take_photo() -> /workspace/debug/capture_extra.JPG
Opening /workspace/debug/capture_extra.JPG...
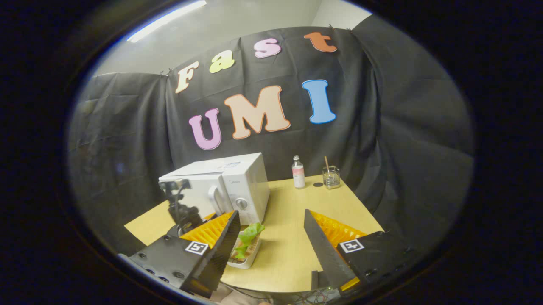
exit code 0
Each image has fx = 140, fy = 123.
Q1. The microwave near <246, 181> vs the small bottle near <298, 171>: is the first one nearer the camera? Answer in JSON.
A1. {"estimate": true}

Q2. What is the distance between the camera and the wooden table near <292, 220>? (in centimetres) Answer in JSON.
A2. {"estimate_cm": 42.4}

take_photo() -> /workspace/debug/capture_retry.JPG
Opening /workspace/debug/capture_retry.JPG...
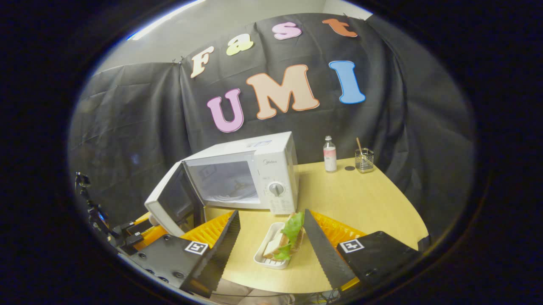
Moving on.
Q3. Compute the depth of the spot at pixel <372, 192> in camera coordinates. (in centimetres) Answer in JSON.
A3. {"estimate_cm": 37.0}

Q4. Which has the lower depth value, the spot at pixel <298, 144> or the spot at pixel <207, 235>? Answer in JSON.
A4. {"estimate": "spot at pixel <207, 235>"}

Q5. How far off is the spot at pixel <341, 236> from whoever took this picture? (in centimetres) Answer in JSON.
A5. {"estimate_cm": 8.0}

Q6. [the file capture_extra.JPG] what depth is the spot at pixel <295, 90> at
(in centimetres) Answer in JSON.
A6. {"estimate_cm": 69.6}

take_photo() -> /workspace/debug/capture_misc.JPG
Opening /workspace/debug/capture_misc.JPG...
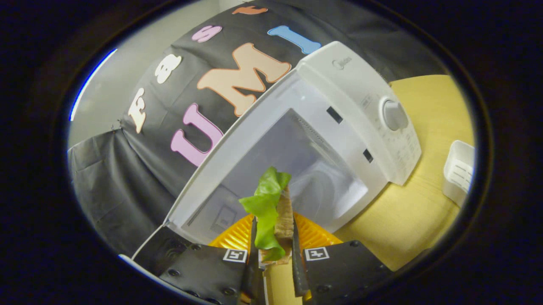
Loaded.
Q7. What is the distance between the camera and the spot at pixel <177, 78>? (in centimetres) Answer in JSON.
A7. {"estimate_cm": 46.9}

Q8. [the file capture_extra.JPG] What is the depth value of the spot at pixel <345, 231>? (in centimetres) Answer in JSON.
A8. {"estimate_cm": 8.7}

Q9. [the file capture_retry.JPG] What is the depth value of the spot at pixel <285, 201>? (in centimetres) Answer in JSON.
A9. {"estimate_cm": 36.3}

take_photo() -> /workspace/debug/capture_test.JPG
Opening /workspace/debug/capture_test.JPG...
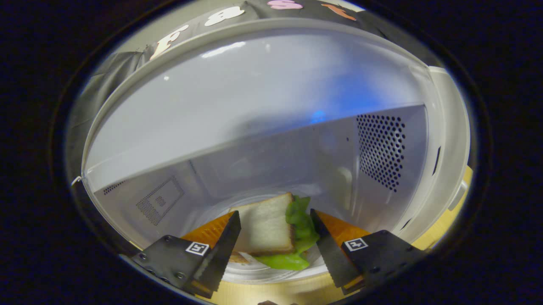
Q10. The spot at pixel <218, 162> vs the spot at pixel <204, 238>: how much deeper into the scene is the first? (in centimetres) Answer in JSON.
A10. {"estimate_cm": 30.1}

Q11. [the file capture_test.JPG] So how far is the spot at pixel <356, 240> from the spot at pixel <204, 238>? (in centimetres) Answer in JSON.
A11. {"estimate_cm": 11.1}

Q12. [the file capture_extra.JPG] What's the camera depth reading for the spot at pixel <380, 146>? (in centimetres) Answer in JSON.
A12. {"estimate_cm": 68.6}

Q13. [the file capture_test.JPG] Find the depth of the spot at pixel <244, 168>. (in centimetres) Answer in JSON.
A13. {"estimate_cm": 38.7}

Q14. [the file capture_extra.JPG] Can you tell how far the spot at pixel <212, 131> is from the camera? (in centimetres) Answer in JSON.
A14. {"estimate_cm": 83.3}

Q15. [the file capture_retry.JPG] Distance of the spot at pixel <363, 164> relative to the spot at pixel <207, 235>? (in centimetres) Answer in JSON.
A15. {"estimate_cm": 62.7}

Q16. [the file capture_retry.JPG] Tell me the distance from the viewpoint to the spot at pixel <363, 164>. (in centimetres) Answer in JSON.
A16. {"estimate_cm": 51.4}

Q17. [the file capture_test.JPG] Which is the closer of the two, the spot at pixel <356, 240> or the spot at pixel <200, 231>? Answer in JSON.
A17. {"estimate": "spot at pixel <356, 240>"}

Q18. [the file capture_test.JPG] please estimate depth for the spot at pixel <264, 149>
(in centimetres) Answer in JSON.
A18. {"estimate_cm": 37.4}

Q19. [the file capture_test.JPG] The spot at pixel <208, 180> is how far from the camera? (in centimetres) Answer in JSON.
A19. {"estimate_cm": 37.0}

